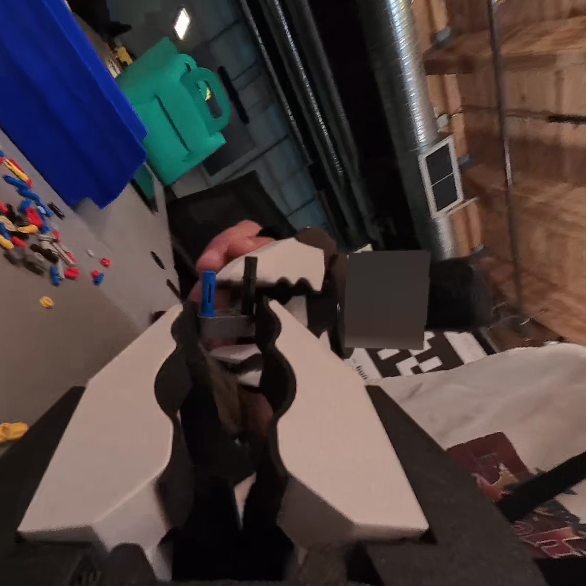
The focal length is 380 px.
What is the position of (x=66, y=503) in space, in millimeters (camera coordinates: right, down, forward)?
(-40, 37, 56)

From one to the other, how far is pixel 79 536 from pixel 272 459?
0.121ft

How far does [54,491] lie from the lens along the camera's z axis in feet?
0.189

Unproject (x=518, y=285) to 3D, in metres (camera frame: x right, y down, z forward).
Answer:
(2.283, -0.004, 4.508)

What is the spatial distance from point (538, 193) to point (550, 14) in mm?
1324

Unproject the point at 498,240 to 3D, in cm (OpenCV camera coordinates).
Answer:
(229.5, -52.2, 503.5)

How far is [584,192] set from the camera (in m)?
3.782

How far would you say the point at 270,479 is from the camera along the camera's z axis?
0.241 ft

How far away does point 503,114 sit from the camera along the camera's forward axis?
325.4 centimetres

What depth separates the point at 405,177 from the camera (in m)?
4.451

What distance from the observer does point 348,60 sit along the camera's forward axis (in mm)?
4989

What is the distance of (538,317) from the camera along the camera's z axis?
4554 mm

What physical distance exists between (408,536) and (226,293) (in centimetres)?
11.8

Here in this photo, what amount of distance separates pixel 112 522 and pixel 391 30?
13.452ft

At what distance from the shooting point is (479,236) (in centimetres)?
538.5

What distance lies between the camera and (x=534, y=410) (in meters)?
0.341
